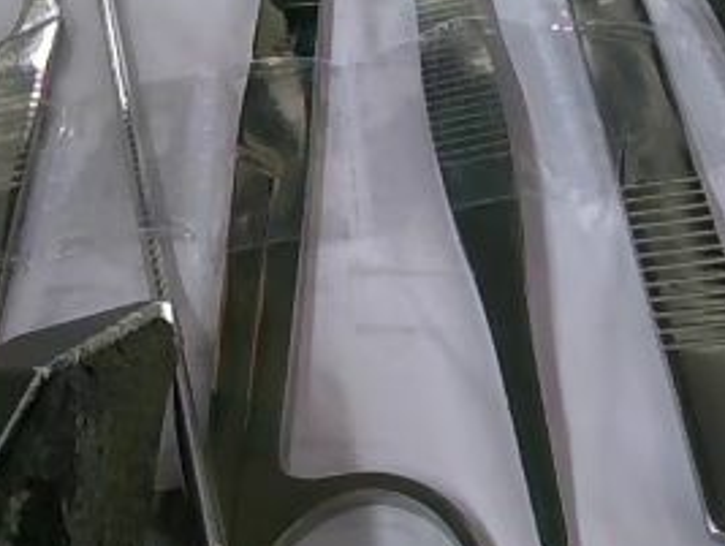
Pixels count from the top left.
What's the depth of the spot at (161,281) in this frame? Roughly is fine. 12 cm
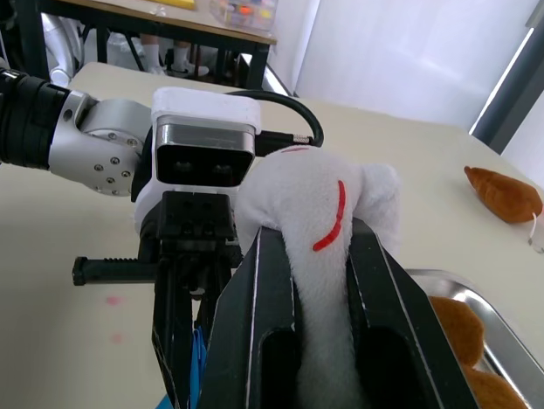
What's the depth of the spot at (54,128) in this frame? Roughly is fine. 21 cm
